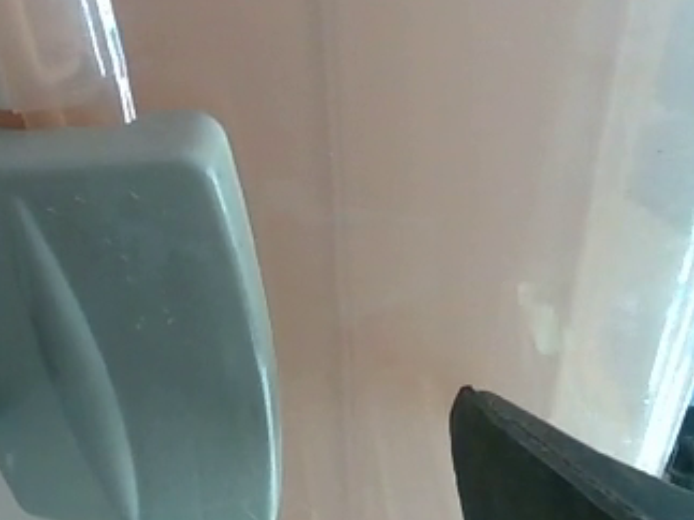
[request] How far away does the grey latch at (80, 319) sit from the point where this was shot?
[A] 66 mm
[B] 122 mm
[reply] [B] 122 mm
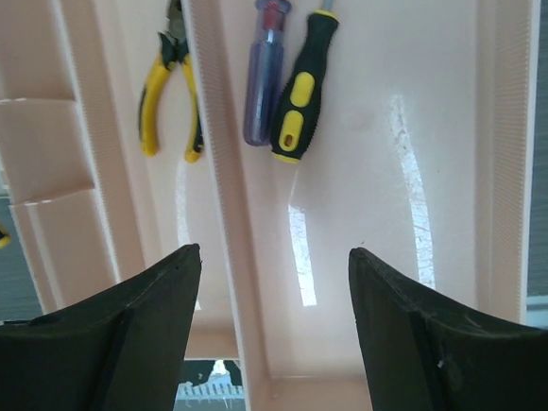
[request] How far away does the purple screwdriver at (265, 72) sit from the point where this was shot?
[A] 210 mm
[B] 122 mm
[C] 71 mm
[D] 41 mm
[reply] [A] 210 mm
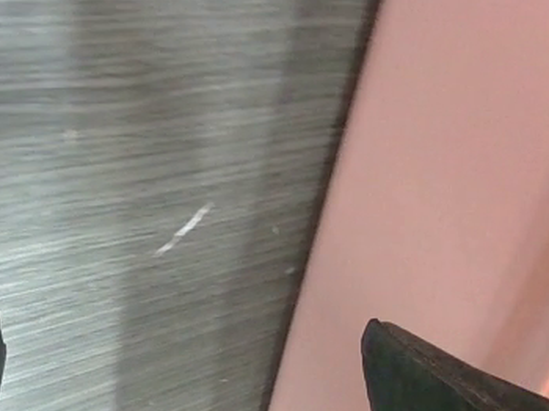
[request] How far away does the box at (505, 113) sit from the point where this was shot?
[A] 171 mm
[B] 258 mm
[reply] [A] 171 mm
